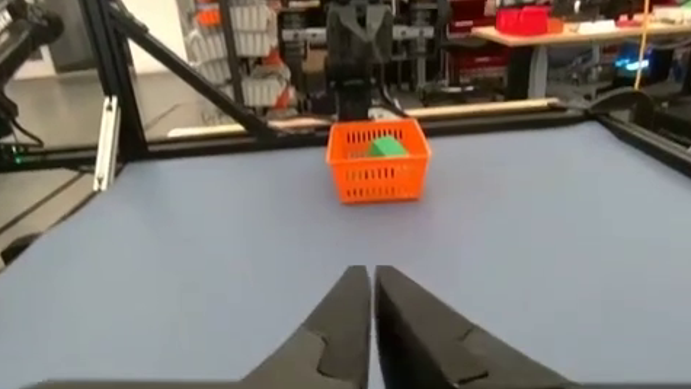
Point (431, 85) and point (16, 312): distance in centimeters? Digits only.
343.6
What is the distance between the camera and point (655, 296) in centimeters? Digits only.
35.4
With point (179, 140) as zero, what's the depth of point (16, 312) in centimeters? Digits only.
-39.0
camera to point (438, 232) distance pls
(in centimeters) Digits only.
46.4
